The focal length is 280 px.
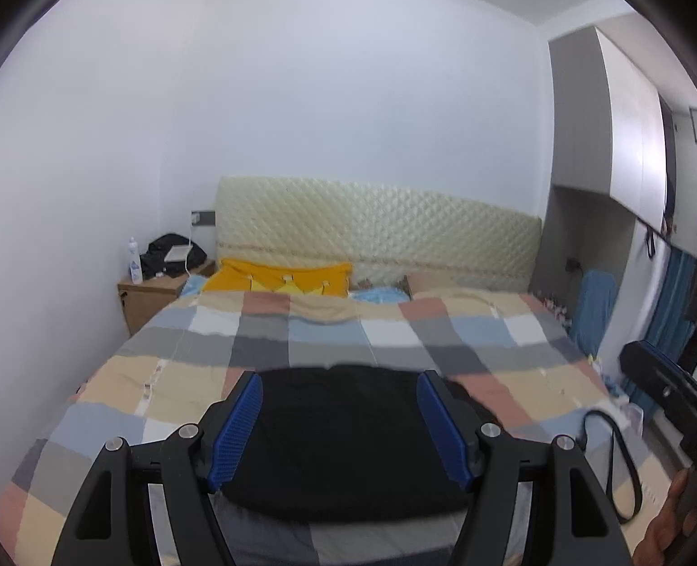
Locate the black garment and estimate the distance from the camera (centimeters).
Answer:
[345,442], 37.5 centimeters

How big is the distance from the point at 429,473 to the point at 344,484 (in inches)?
5.54

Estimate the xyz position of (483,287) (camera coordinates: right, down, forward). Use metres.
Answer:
(0.725, 0.015, 1.370)

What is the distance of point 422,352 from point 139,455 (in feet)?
2.90

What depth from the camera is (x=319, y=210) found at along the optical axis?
127.2 centimetres

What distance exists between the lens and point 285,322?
948 mm

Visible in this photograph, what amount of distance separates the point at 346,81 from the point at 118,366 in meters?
1.53

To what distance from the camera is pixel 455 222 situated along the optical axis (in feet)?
4.22

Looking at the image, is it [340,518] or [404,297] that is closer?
[340,518]

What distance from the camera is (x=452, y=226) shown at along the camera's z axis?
4.235 ft

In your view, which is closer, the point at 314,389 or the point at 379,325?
the point at 314,389

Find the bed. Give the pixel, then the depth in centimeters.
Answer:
(173, 392), 53.9 centimeters

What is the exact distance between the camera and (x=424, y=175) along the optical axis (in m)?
1.30

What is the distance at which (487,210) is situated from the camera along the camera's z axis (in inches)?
49.68

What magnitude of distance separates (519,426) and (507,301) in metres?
0.70

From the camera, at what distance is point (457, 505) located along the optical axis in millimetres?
324

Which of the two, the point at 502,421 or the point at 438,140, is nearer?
the point at 502,421

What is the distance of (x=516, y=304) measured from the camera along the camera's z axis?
1.11m

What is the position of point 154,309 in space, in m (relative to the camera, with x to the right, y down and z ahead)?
(-0.915, 0.111, 1.078)
